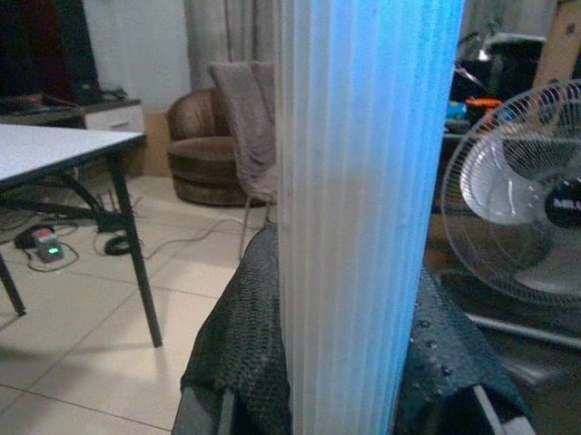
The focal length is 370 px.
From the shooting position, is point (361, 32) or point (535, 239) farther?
point (535, 239)

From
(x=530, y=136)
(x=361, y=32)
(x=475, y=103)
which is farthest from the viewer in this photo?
(x=475, y=103)

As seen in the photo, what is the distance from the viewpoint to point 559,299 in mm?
793

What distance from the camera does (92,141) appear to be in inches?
34.98

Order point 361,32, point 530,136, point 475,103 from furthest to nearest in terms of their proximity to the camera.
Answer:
point 475,103, point 530,136, point 361,32

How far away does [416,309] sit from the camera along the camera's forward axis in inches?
2.62

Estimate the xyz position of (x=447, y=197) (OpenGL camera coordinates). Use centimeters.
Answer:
(34.3, 4.7, -84.1)

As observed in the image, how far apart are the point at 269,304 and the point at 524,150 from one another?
85.5 centimetres

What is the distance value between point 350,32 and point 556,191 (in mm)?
846

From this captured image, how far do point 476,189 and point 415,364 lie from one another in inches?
31.58

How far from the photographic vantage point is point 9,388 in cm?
100.8

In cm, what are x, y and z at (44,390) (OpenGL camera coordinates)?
(-69.0, -47.1, -100.3)

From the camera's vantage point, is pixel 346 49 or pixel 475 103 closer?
pixel 346 49

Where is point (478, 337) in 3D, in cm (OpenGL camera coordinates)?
(3.4, -2.2, -6.9)

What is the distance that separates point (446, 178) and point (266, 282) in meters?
0.835

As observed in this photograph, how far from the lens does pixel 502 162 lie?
30.22 inches

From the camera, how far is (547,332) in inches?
31.03

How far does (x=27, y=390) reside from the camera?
1005 mm

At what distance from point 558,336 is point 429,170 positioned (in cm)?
91.4

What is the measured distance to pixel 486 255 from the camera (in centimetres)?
82.7

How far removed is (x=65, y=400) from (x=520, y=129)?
129.6cm

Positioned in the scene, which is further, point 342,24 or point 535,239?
point 535,239

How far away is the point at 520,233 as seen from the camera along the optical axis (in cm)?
78.1
